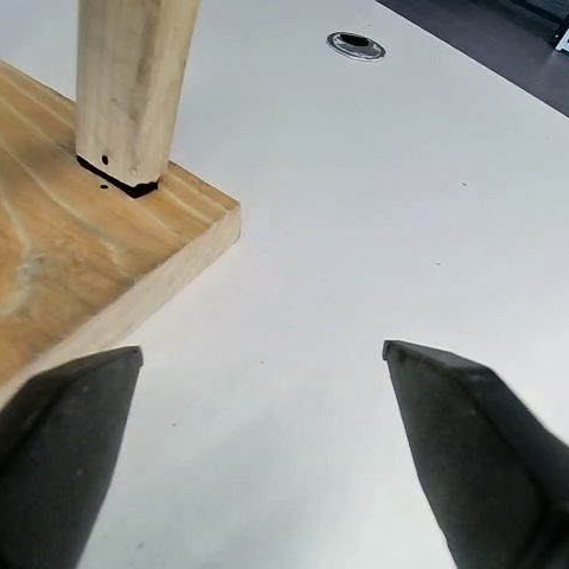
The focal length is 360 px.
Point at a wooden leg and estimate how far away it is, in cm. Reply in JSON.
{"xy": [134, 42], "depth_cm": 13.9}
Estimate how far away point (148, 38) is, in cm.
13.6
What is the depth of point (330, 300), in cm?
18.5
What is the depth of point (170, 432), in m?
0.140
